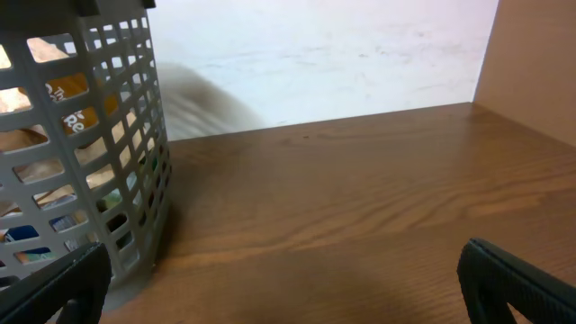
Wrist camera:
Of the spot at column 153, row 155 and the spot at column 314, row 51, which one is farther from the camera?
Answer: The spot at column 314, row 51.
Depth to the tan panel at column 531, row 62, please.
Answer: 54.2 centimetres.
Need to know the nearer one: the spot at column 36, row 262 or the spot at column 550, row 16.
Answer: The spot at column 36, row 262.
Is the spot at column 84, row 164 or the spot at column 324, row 230 the nearer one?
Answer: The spot at column 84, row 164.
